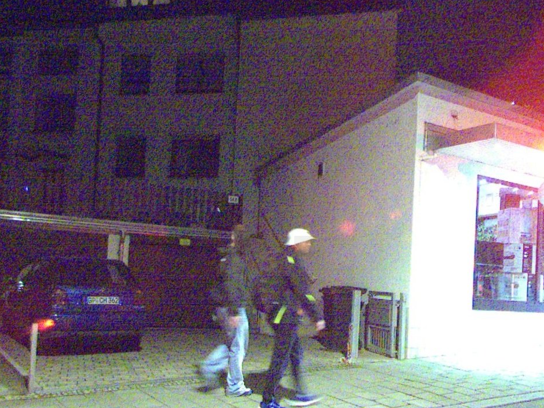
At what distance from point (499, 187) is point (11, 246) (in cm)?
1006

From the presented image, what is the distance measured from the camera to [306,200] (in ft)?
43.4

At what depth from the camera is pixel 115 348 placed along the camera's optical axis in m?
8.38

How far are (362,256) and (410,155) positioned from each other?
2065mm

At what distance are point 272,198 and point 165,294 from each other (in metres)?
4.26

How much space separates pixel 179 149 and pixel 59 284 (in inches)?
511

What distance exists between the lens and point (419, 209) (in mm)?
9336

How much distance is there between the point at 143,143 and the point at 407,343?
12455 mm

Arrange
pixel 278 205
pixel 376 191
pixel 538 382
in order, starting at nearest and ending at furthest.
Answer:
pixel 538 382
pixel 376 191
pixel 278 205

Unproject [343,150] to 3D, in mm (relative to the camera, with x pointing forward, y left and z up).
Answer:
(11625, -1379, 984)

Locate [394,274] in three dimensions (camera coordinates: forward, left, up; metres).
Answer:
(9.39, -1.97, -1.11)

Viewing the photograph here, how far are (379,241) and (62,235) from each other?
6.73 meters

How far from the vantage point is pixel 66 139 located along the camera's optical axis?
62.1 feet

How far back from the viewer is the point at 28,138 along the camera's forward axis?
19161mm

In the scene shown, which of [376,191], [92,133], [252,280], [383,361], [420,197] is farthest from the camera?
[92,133]

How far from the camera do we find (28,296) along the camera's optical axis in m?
7.59

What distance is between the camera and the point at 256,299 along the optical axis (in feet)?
17.9

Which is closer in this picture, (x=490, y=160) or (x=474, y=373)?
(x=474, y=373)

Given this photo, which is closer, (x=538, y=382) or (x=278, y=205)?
(x=538, y=382)

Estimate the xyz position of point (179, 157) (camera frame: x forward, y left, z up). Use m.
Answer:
(20.16, 3.30, 1.58)

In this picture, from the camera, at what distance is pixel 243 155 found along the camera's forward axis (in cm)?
1780

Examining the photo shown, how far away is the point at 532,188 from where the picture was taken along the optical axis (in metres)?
9.95

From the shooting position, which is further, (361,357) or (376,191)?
(376,191)
